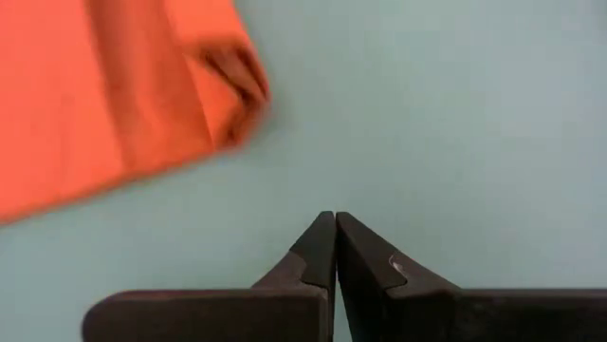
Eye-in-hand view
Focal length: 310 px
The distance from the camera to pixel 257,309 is 3.5 centimetres.
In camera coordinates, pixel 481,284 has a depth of 14.3 centimetres.
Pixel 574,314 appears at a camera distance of 3.6 centimetres.
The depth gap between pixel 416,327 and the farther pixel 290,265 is 2.2 centimetres.
